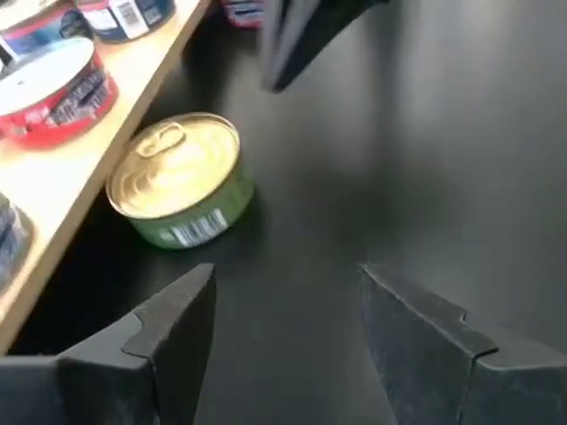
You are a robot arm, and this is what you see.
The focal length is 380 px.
[request] Pick the farther one: the surface at (525, 348) or the surface at (6, 223). Answer in a sentence.
[reply] Between the surface at (525, 348) and the surface at (6, 223), the one lying at greater depth is the surface at (6, 223).
[request] Measure how far the surface at (236, 262) and the surface at (445, 353) are from each other. (in centimeters) Answer in a sentence.
[reply] Measured point to point, the surface at (236, 262) and the surface at (445, 353) are 15.4 centimetres apart.
[request] What's the camera's distance to the surface at (359, 198) in centimeters? Answer in a sentence.
[reply] The camera sees the surface at (359, 198) at a depth of 22.0 centimetres.
[request] What's the depth of the surface at (236, 262) in this frame in centimeters? Answer in a sentence.
[reply] The scene depth at the surface at (236, 262) is 21.2 centimetres.
[request] Under 10 centimetres from the camera, the surface at (445, 353)? Reply YES or NO.
[reply] YES
[request] What depth would a depth sensor at the camera report for the surface at (386, 372) in centimeters? Answer in a sentence.
[reply] The scene depth at the surface at (386, 372) is 8.9 centimetres.
